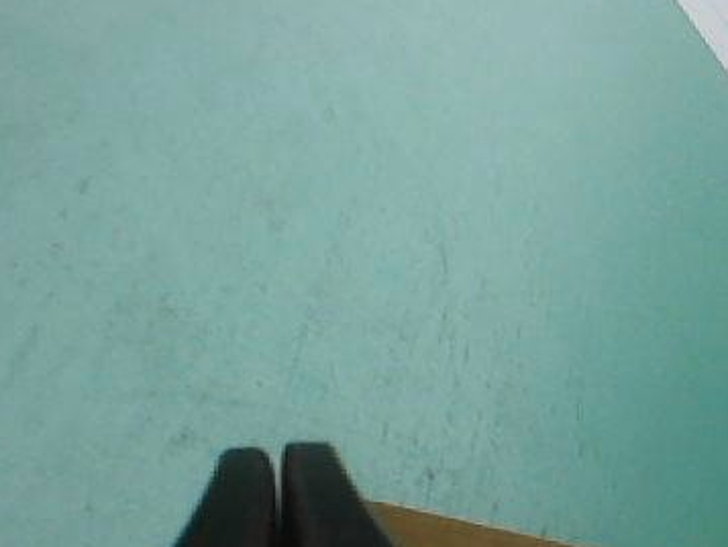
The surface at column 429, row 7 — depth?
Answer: I'd estimate 43.2 cm.
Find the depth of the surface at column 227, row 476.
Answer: I'd estimate 10.6 cm.
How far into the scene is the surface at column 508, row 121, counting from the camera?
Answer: Roughly 46.3 cm.
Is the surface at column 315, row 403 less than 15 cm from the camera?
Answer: No.
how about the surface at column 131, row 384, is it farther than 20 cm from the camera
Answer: Yes.
